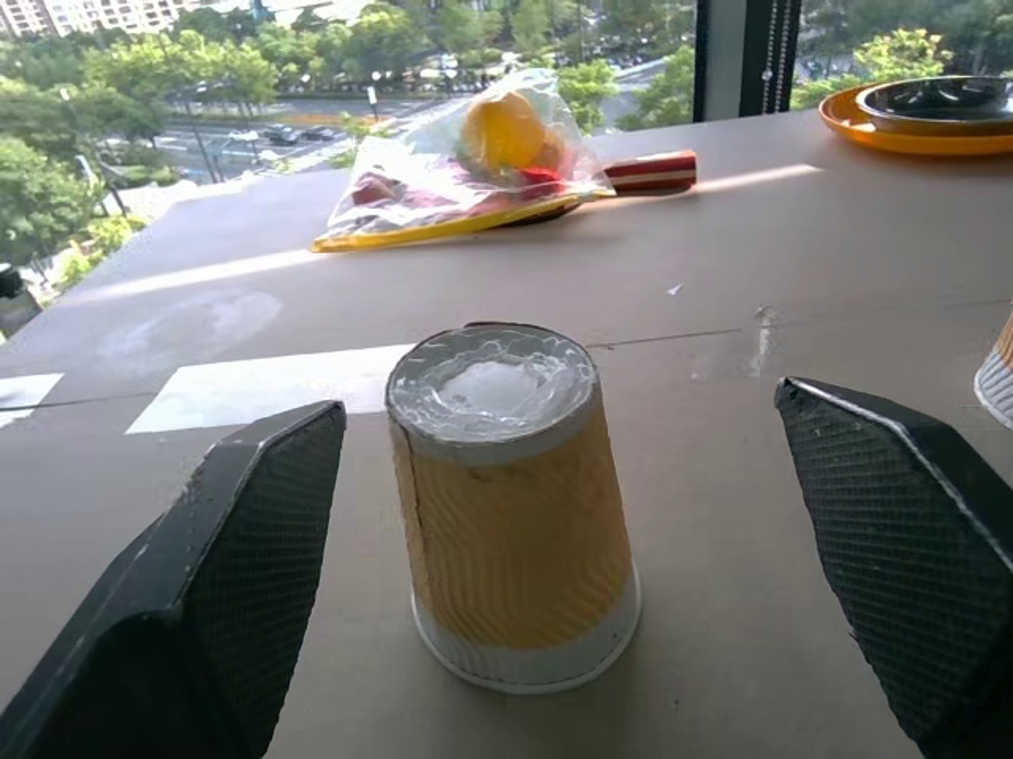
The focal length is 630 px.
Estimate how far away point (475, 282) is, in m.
0.415
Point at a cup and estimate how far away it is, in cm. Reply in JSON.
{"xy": [510, 506], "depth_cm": 14.9}
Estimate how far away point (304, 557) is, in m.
0.083
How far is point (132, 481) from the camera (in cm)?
28.2
